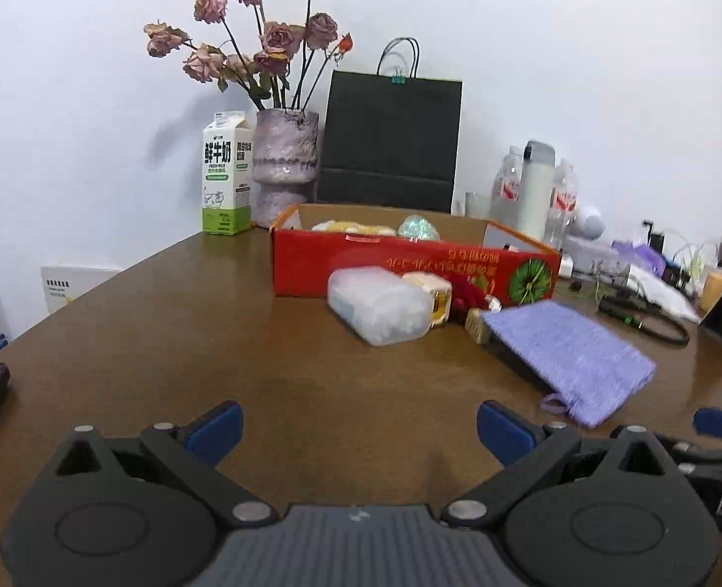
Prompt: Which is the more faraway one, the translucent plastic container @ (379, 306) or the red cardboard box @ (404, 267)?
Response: The red cardboard box

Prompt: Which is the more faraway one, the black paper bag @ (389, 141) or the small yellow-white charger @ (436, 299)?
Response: The black paper bag

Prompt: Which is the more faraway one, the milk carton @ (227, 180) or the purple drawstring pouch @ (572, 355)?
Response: The milk carton

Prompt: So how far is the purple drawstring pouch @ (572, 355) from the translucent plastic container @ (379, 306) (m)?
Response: 0.161 metres

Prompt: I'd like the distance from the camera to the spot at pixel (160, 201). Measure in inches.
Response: 32.3 inches

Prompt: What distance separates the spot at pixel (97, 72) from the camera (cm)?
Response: 69.0 centimetres

